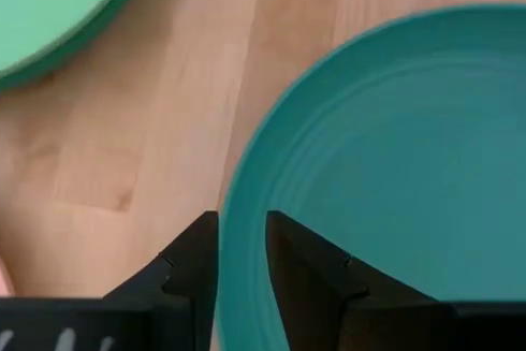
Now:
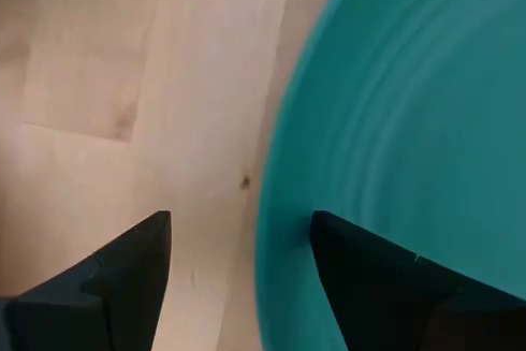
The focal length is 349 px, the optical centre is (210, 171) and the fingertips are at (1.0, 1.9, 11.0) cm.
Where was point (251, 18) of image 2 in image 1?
[210, 135]
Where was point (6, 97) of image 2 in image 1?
[40, 181]
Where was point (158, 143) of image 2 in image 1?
[148, 214]
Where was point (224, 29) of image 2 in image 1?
[194, 140]
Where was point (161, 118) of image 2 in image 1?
[150, 197]
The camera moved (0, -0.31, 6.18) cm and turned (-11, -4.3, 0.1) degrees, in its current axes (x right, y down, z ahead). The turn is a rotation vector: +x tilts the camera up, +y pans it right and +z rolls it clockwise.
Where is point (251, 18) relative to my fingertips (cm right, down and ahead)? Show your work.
Same point in image 1: (210, 135)
Lens distortion: small
Without the rotation = (210, 135) rotated by (11, 4.3, -0.1) degrees = (237, 65)
Shift in y = 65 - 18 = 47 px
Pixels from centre = 65 - 171 = -106 px
Depth = (focal length × move down - pixels from centre × move ahead) / shift = (349 × (-0.31) - (-106) × 6.18) / 47 = (-108.19 - (-655.08)) / 47 = 546.89 / 47 = 11.6 cm
Right of the camera = (x - centre x) × depth / focal length = (251 - 210) × 11.6 / 349 = 1.4 cm
Down from the camera = (y - centre y) × depth / focal length = (18 - 171) × 11.6 / 349 = -5.1 cm
From the fingertips = (right, down, depth) - fingertips = (1.4, -5.1, 11.6) - (1.0, 1.9, 11.0) = (0.4, -7.0, 0.6) cm
Would closing now pinch that exact spot? no
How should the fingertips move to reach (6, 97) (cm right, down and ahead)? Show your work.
Same point in image 1: (40, 181)
Lens distortion: small
Without the rotation = (40, 181) rotated by (11, 4.3, -0.1) degrees = (69, 115)
Shift in x = 69 - 6 = 63 px
Pixels from centre = 69 - 210 = -141 px
Depth = (focal length × move right - pixels from centre × move ahead) / shift = (349 × 0 - (-141) × 6.18) / 63 = (0 - (-871.38)) / 63 = 871.38 / 63 = 13.8 cm
Right of the camera = (x - centre x) × depth / focal length = (6 - 210) × 13.8 / 349 = -8.1 cm
Down from the camera = (y - centre y) × depth / focal length = (97 - 171) × 13.8 / 349 = -2.9 cm
From the fingertips = (right, down, depth) - fingertips = (-8.1, -2.9, 13.8) - (1.0, 1.9, 11.0) = (-9.1, -4.8, 2.8) cm
Would closing now pinch that exact spot? no
